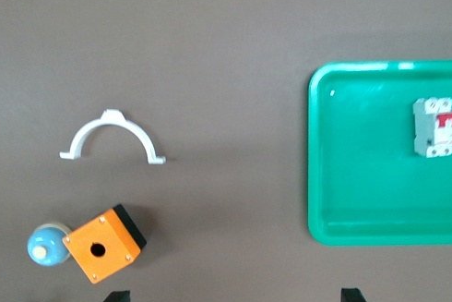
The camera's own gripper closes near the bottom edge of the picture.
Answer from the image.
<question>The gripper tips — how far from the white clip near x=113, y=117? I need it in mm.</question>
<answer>Approx. 422 millimeters.</answer>
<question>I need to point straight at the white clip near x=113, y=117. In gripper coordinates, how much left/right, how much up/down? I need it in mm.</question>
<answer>Left by 197 millimeters / up by 88 millimeters.</answer>
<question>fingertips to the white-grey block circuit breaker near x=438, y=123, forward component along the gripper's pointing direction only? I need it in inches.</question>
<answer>Approx. 11.8 inches.</answer>
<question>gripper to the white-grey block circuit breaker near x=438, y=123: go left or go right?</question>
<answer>Right.</answer>
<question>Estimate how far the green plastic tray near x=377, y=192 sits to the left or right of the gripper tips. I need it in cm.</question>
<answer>Right by 19.4 centimeters.</answer>
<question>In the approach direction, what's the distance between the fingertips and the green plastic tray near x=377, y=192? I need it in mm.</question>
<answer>Approx. 375 millimeters.</answer>
